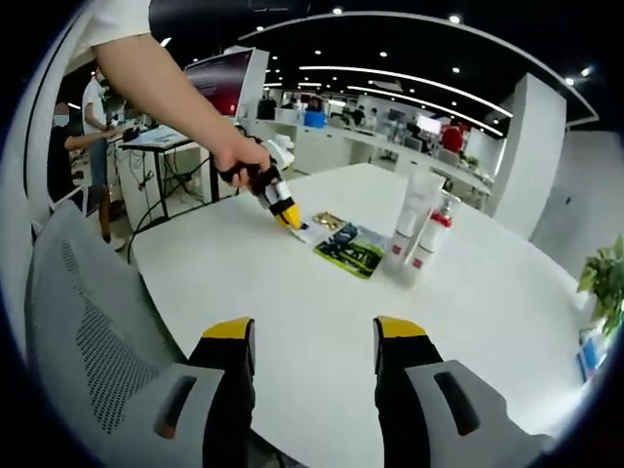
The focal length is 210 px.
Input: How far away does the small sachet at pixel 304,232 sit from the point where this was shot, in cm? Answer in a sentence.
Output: The small sachet at pixel 304,232 has a depth from the camera of 43.5 centimeters.
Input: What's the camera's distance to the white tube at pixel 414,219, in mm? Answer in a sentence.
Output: In camera coordinates, the white tube at pixel 414,219 has a depth of 301 millimeters.
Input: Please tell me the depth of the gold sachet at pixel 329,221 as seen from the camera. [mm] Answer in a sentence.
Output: From where the picture was taken, the gold sachet at pixel 329,221 is about 493 millimeters away.
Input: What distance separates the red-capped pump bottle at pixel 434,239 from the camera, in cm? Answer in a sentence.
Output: From the lens, the red-capped pump bottle at pixel 434,239 is about 28.6 centimeters away.
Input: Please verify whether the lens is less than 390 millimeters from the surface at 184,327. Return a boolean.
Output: true
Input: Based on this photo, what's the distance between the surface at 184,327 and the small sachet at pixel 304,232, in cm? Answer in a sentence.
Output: The 3D distance between the surface at 184,327 and the small sachet at pixel 304,232 comes to 29.8 centimeters.
